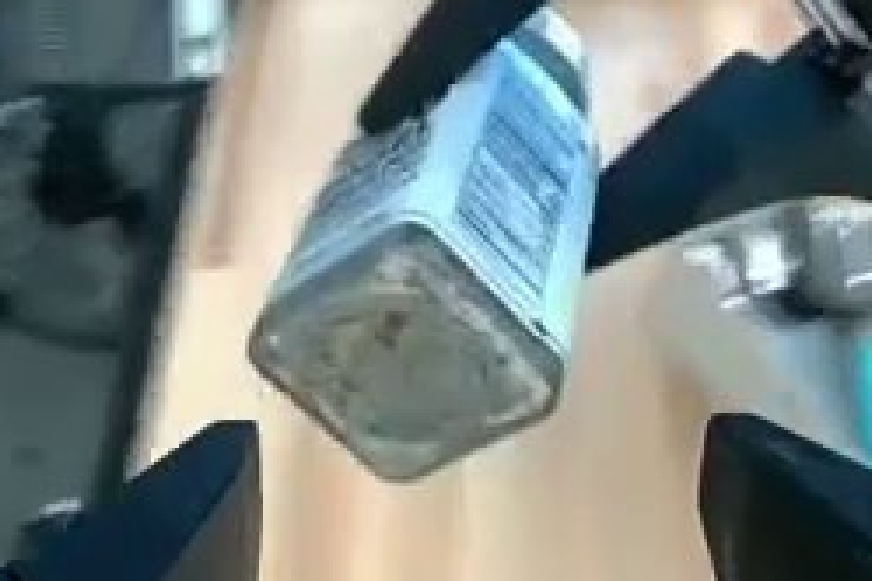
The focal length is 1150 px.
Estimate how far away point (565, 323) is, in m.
0.20
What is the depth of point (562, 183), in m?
0.23
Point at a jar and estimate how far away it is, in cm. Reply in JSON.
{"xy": [421, 264], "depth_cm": 18.3}
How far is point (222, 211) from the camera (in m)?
0.58
